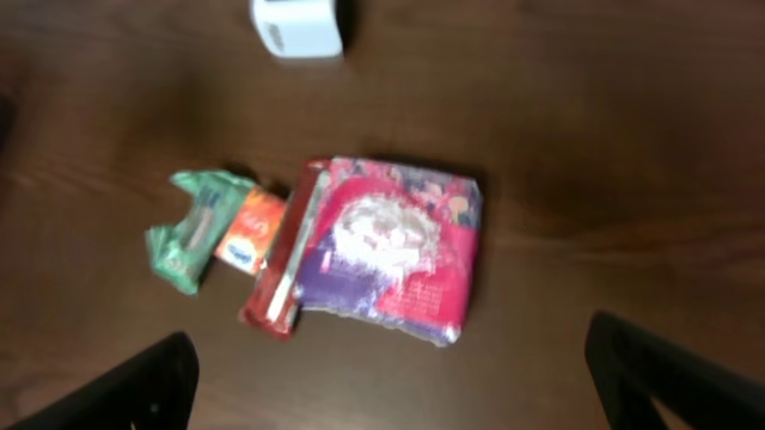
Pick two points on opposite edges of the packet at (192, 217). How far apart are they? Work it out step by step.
Real size ≈ 11.4 cm
Opposite edges: (162, 276), (217, 171)
Size in pixels = sqrt((217 - 162)^2 + (276 - 171)^2) = 119 px
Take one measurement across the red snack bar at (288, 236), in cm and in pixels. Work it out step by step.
Real size ≈ 17.1 cm
Opposite edges: (264, 328), (308, 161)
Size in pixels = sqrt((308 - 264)^2 + (328 - 161)^2) = 173 px
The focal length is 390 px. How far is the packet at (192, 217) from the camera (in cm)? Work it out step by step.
Distance from the camera = focal length * real size / size in pixels = 390 * 11.4 / 119 = 37.4 cm
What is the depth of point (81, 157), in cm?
47.6
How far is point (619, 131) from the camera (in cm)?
36.3
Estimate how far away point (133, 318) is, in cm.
38.7
